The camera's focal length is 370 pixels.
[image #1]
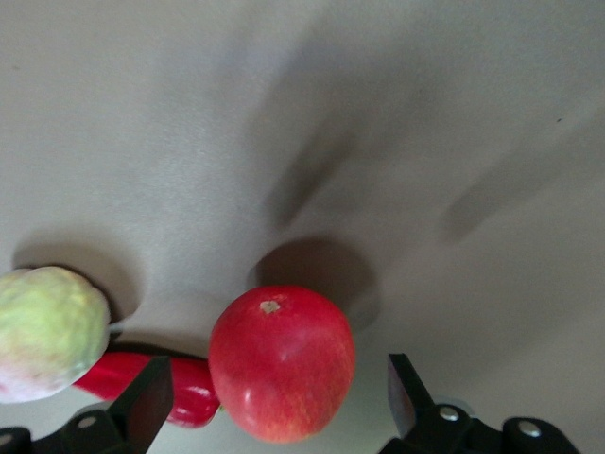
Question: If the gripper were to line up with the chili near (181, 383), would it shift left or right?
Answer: left

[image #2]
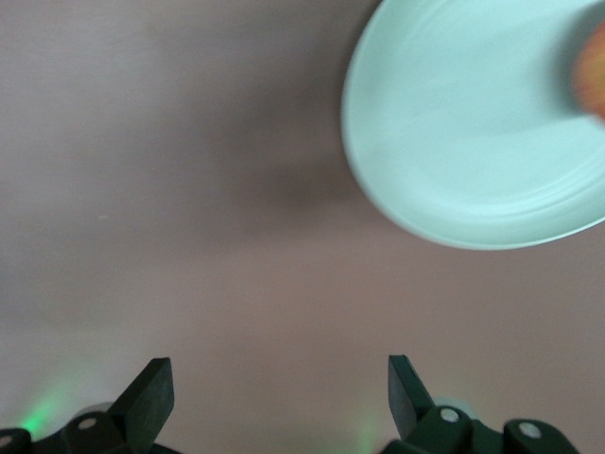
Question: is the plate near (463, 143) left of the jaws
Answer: no

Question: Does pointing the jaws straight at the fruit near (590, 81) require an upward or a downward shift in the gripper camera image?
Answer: up

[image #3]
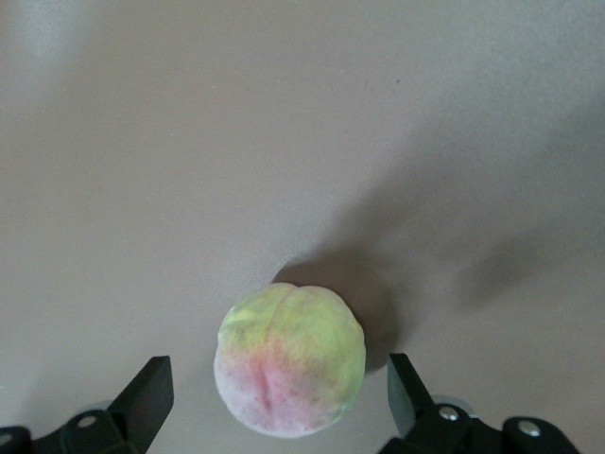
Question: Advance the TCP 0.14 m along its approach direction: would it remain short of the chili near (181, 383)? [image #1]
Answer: no

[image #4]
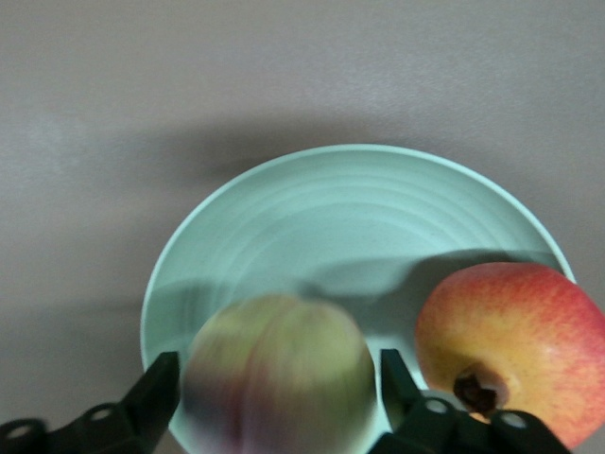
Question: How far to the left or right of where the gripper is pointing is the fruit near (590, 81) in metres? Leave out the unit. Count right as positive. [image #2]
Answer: 0.17

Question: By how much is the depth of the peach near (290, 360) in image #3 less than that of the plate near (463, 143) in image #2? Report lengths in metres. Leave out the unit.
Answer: 0.11

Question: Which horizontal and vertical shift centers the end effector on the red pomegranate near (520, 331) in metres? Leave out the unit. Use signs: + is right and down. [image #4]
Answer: [0.09, -0.03]

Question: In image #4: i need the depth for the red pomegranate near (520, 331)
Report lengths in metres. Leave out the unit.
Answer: 0.13

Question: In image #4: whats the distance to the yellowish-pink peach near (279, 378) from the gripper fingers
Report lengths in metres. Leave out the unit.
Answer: 0.05

